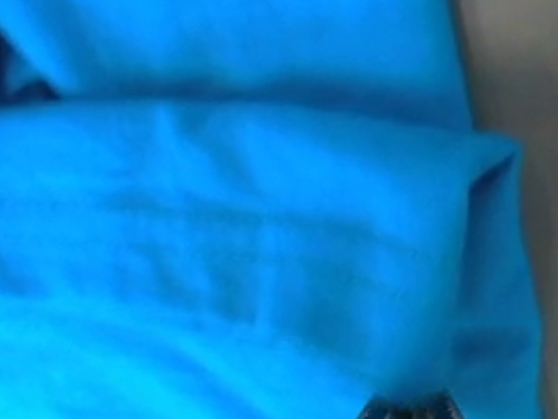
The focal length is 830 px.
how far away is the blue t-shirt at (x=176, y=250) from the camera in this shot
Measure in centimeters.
16.4 centimeters
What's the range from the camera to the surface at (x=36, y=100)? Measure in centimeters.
17.4 centimeters
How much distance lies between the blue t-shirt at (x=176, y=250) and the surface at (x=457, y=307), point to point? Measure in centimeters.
5.6 centimeters
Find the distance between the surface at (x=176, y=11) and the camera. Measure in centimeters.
15.3 centimeters
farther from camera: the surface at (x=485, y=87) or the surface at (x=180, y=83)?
the surface at (x=180, y=83)
